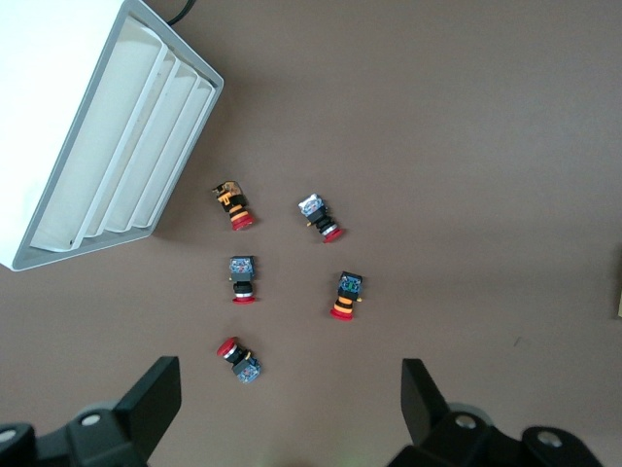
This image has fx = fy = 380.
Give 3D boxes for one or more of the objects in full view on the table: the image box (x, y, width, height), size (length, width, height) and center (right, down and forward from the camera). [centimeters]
- small toy figure: [298, 194, 45, 49]; [7.9, 3.9, 2.7]; [1.5, -2.3, 61.1] cm
- small toy figure: [213, 181, 42, 50]; [7.7, 3.6, 3.2]; [-12.2, -4.6, 61.4] cm
- small toy figure: [229, 256, 27, 49]; [8.0, 3.9, 2.7]; [-11.3, 7.6, 63.1] cm
- small toy figure: [217, 338, 44, 45]; [7.9, 3.9, 2.6]; [-12.3, 21.8, 65.0] cm

